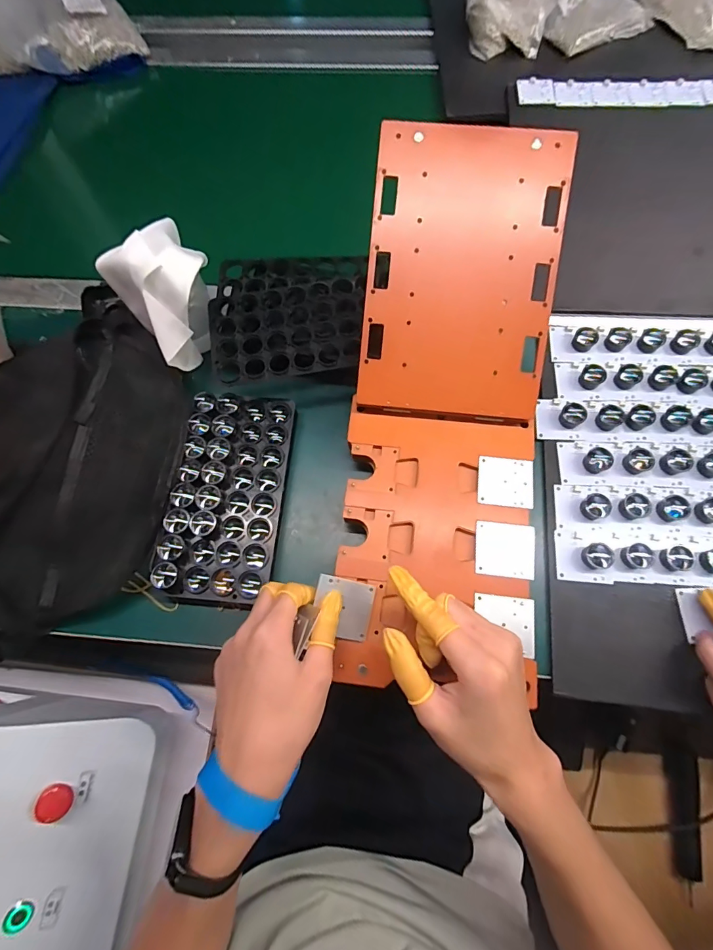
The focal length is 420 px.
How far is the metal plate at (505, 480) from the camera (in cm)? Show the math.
Endpoints: (477, 483), (533, 483)
True size ≈ 5.0 cm
Size in pixels = 533 − 477 = 56 px
Distance = focal length × true size / size in pixels = 420 × 5.0 / 56 = 37.5 cm
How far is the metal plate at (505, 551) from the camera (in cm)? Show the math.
Endpoints: (475, 550), (535, 550)
True size ≈ 5.0 cm
Size in pixels = 535 − 475 = 60 px
Distance = focal length × true size / size in pixels = 420 × 5.0 / 60 = 35.0 cm
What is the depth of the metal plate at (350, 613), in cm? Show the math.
Endpoints: (351, 580), (340, 639)
True size ≈ 4.8 cm
Size in pixels = √((351 − 340)² + (639 − 580)²) = 60 px
Distance = focal length × true size / size in pixels = 420 × 4.8 / 60 = 33.6 cm
